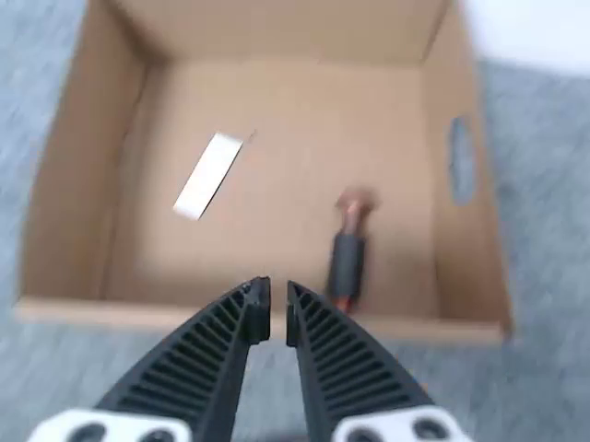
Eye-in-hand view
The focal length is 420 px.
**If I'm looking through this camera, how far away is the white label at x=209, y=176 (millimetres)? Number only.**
243

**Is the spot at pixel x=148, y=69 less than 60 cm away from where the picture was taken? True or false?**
true

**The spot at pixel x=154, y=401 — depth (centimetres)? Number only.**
8.1

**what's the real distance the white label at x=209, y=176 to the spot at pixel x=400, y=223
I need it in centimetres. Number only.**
11.2

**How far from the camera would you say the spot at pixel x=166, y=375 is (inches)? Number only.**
3.5

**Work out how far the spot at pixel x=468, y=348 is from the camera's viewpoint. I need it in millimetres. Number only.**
213

